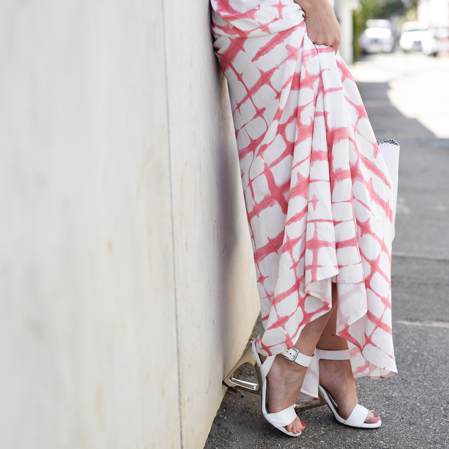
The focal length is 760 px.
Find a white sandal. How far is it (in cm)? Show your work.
Pixel: (263, 384)
Endpoints: (250, 343), (290, 436)
Span in the image = sqrt((290 - 250)^2 + (436 - 343)^2) = 101 px
Actual span ≈ 22.2 cm
Distance = focal length * actual span / span in the image = 760 * 22.2 / 101 = 167.0 cm
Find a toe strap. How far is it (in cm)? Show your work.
Pixel: (281, 417)
Endpoints: (268, 420), (296, 413)
Span in the image = sqrt((296 - 268)^2 + (420 - 413)^2) = 29 px
Actual span ≈ 6.3 cm
Distance = focal length * actual span / span in the image = 760 * 6.3 / 29 = 165.1 cm
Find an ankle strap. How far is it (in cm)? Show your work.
Pixel: (333, 354)
Endpoints: (316, 353), (348, 355)
Span in the image = sqrt((348 - 316)^2 + (355 - 353)^2) = 32 px
Actual span ≈ 7.5 cm
Distance = focal length * actual span / span in the image = 760 * 7.5 / 32 = 178.1 cm
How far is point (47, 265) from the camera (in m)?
1.042
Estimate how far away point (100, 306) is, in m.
1.141
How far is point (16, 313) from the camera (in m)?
1.002
